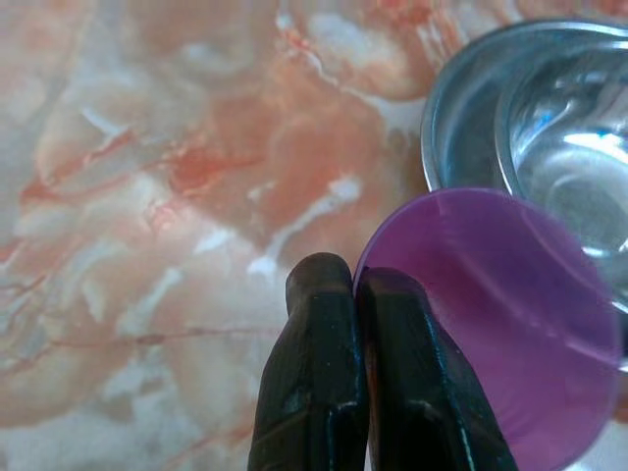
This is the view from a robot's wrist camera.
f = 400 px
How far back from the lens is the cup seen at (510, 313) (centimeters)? About 13.5 cm.
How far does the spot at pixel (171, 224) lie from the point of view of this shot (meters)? About 0.210 m.
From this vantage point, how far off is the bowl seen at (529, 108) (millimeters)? About 204 mm.
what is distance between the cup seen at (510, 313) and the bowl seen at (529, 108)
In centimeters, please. About 12.2 cm.
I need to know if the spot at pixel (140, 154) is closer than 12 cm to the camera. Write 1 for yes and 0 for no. 0
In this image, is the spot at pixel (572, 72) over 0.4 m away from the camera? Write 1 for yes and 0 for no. 0
